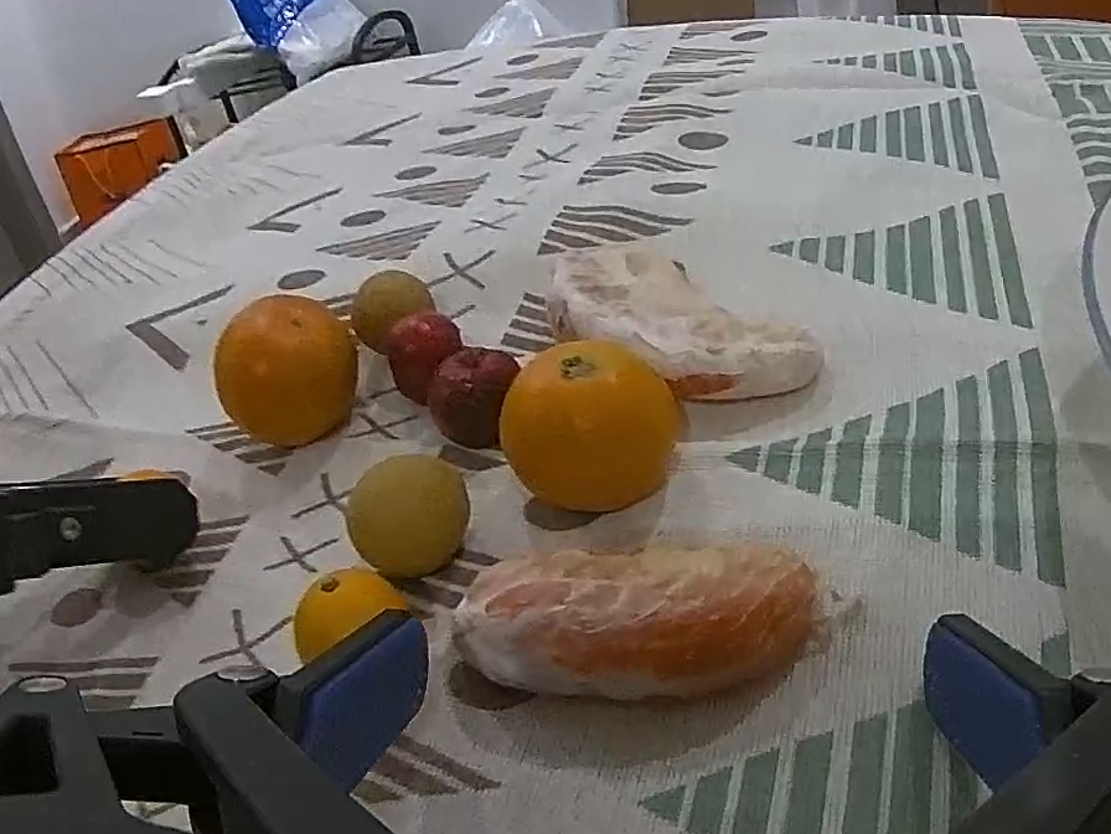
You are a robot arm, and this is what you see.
Could you say which is larger in real life, the big orange at x=584, y=420 or the yellow-green fruit at x=412, y=504?

The big orange.

Which vertical direction in the frame gets the yellow-green fruit at x=412, y=504 over to the peeled segment at x=632, y=297?

Up.

To put the yellow-green fruit at x=412, y=504 where the peeled segment at x=632, y=297 is, should it go right or left in the photo?

Right.

Could you check if the yellow-green fruit at x=412, y=504 is to the left or right of the big orange at x=584, y=420 in this image?

Left.

